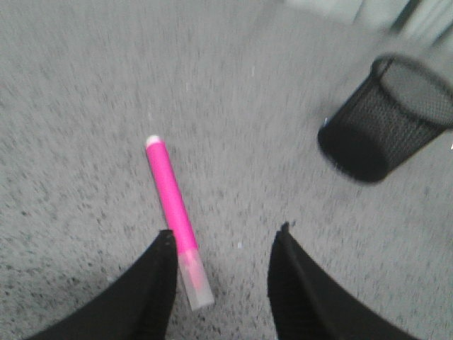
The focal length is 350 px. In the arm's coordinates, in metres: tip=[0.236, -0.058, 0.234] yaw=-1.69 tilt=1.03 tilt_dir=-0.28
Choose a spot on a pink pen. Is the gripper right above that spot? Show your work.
Pink pen: pixel (200, 295)
Spot straight below the gripper: (164, 330)
Error right in the image ≈ 0.020 m
Error up in the image ≈ 0.020 m
Image right, in the arm's axes = (cos(yaw), sin(yaw)) = (cos(-1.69), sin(-1.69)) = (-0.119, -0.993)
Image up, in the arm's axes = (-sin(yaw), cos(yaw)) = (0.993, -0.119)
Move = error right · image right + error up · image up = 0.020 · (-0.119, -0.993) + 0.020 · (0.993, -0.119) = (0.017, -0.022) m
Goal = tip + move = (0.236, -0.058) + (0.017, -0.022) = (0.253, -0.080) m
Length of the move = √(0.017² + (-0.022)²) = 0.028 m
Lined up (within 0.02 m)? 0.028 ≥ 0.02, so no
